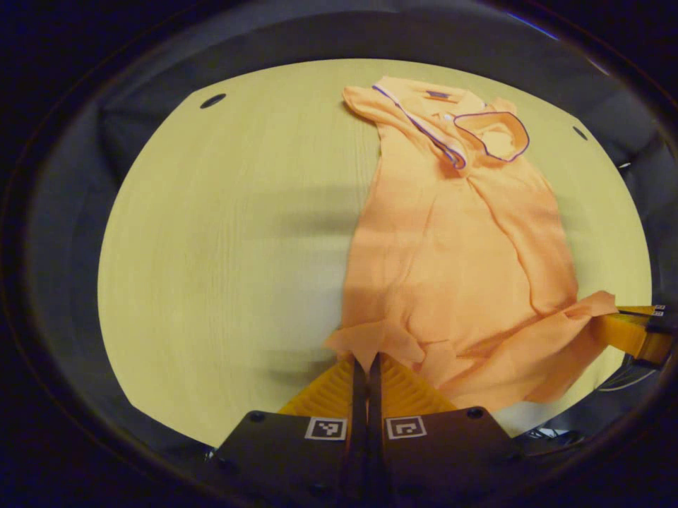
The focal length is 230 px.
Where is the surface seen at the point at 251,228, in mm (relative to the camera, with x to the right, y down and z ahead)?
(-80, -26, 193)

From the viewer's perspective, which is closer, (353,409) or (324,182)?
(353,409)

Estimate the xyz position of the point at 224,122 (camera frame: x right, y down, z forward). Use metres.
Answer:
(-0.194, -0.241, 0.273)

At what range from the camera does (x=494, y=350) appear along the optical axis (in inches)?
5.33

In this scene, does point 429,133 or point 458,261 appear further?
point 429,133

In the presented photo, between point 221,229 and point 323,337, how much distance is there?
14.6 cm

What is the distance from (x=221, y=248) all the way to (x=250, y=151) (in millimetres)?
141

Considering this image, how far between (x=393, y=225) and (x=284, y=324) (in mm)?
124

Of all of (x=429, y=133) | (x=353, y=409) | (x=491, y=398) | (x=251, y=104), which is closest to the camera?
(x=353, y=409)

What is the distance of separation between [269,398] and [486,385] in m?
0.18

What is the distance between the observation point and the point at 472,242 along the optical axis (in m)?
0.17

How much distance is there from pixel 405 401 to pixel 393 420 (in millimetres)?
22

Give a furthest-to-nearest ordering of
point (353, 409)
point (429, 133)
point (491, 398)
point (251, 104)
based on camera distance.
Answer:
point (251, 104) > point (429, 133) > point (491, 398) > point (353, 409)

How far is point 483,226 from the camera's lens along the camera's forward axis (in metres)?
0.17

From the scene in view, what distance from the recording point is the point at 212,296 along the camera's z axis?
176mm

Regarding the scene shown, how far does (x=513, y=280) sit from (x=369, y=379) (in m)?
0.15

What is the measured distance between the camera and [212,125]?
0.903 feet

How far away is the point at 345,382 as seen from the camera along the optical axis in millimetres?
104

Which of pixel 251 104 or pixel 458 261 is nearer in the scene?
pixel 458 261

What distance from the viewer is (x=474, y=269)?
15.8cm

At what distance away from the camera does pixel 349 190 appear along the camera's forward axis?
0.20 meters

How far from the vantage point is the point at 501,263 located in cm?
15.6

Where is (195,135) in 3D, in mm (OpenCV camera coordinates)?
(-252, -225, 274)
